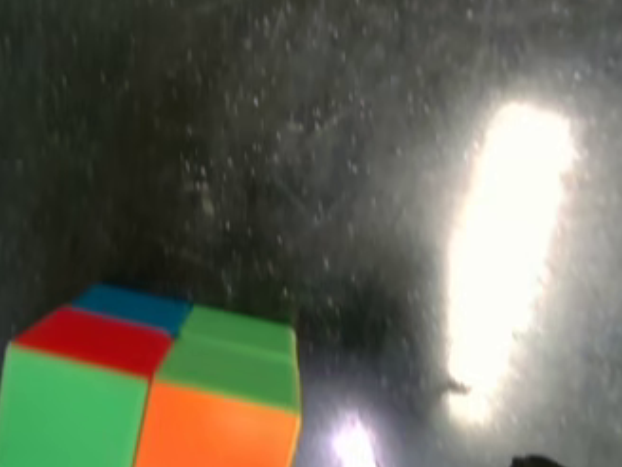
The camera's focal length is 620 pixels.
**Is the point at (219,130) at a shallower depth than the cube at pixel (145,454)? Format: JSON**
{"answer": false}

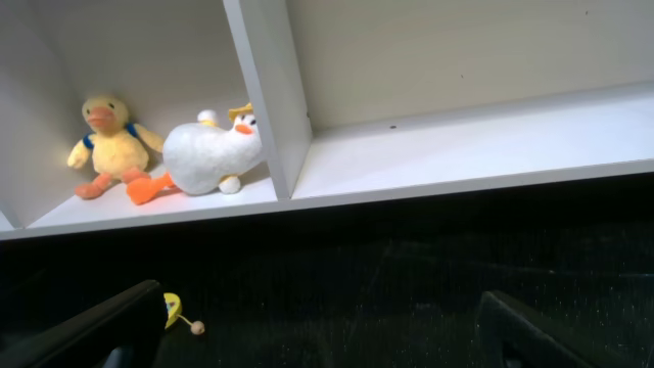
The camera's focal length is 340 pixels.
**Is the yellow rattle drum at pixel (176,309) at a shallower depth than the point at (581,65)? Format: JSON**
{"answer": true}

